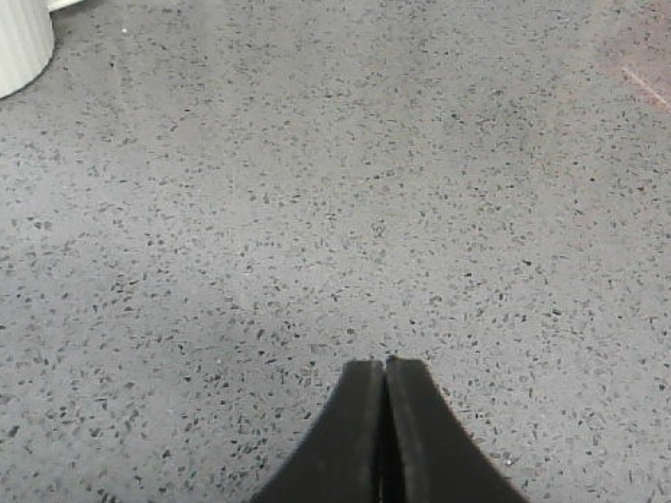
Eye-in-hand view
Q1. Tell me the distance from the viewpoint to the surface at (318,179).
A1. Roughly 301 millimeters.

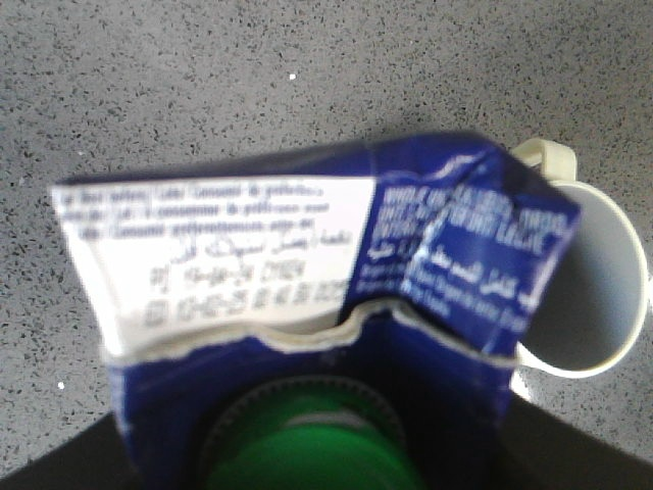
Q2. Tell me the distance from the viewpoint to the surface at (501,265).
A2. Roughly 67 millimeters.

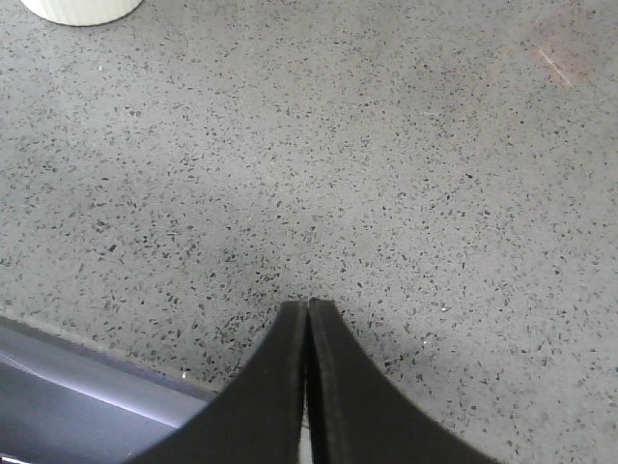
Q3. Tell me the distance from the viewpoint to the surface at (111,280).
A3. Roughly 215 millimeters.

